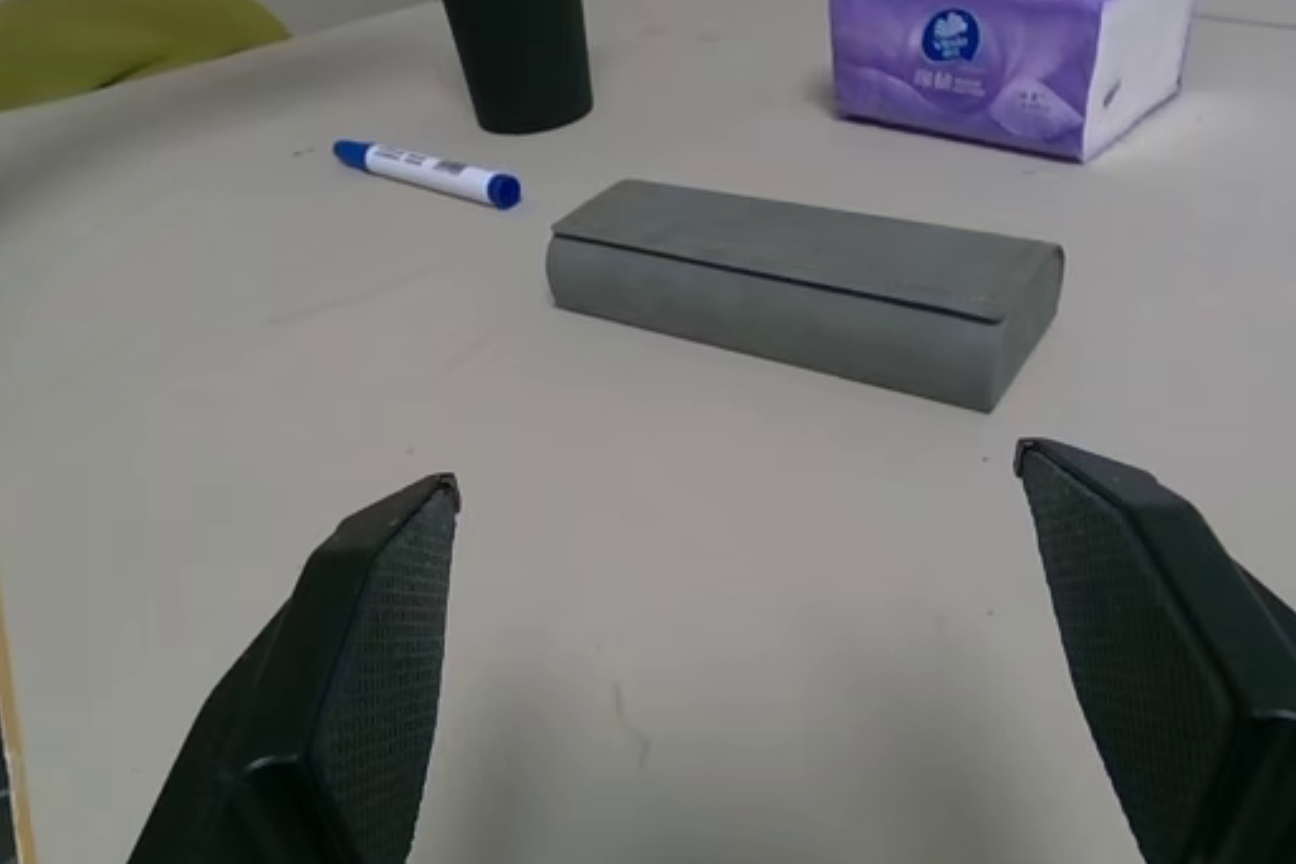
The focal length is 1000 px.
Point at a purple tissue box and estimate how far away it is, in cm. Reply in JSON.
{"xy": [1026, 66], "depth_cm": 38.4}
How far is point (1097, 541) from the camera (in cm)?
10.6
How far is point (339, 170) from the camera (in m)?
0.487
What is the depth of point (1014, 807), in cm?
17.8
